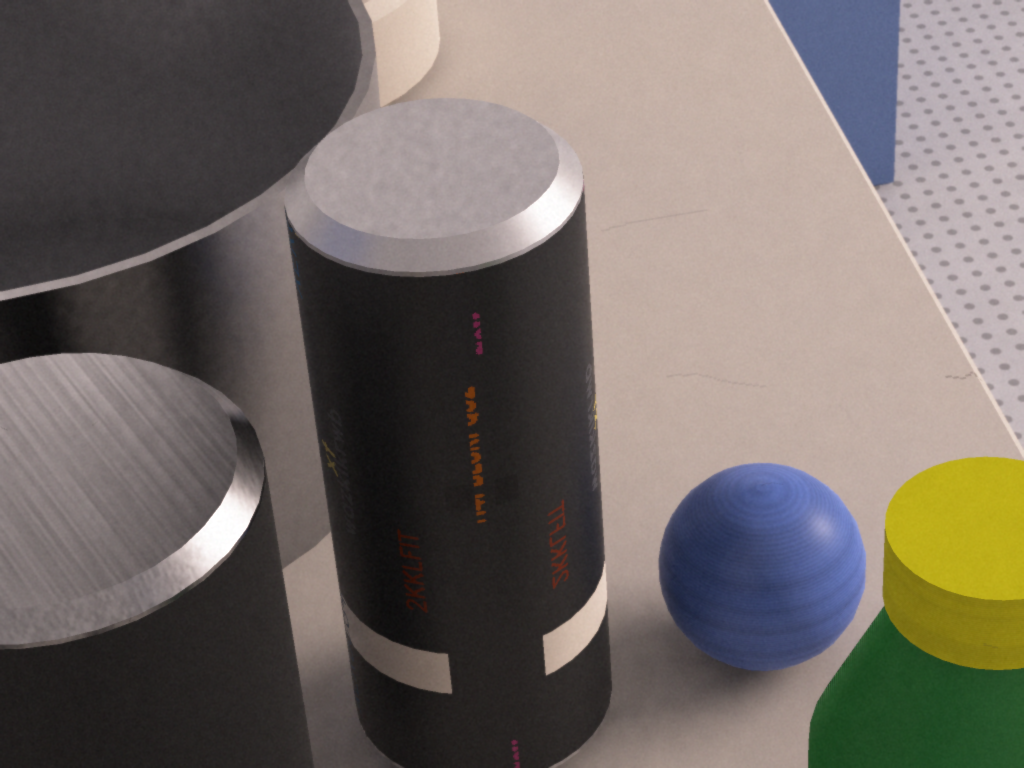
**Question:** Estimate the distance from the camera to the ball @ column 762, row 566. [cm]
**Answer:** Its depth is about 50.3 centimetres.

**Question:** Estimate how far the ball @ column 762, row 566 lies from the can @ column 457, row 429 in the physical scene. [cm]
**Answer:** Best guess: 8.6 centimetres.

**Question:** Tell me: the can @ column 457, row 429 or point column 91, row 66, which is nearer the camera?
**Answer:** It's the can @ column 457, row 429.

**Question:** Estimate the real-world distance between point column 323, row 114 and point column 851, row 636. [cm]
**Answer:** Just about 18.4 centimetres.

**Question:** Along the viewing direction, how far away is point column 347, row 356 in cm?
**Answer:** Point column 347, row 356 sits about 44.5 centimetres away.

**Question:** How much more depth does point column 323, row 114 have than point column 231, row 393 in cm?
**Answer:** Depth difference is 8.7 centimetres.

